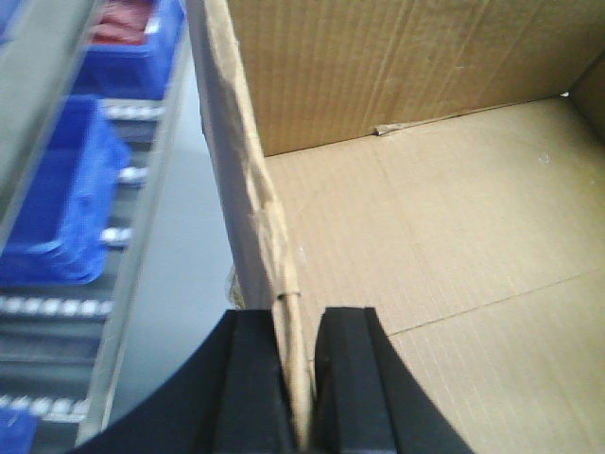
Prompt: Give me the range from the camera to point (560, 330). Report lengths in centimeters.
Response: Its depth is about 30.0 centimeters.

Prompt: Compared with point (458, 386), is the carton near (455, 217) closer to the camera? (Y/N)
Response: N.

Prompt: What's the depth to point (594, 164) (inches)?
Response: About 14.4 inches.

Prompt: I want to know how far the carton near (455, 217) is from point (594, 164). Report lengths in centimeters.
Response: 12.9 centimeters or so.

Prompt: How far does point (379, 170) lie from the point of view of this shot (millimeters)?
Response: That's 348 millimeters.

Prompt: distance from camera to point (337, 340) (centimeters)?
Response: It's roughly 9.1 centimeters from the lens.

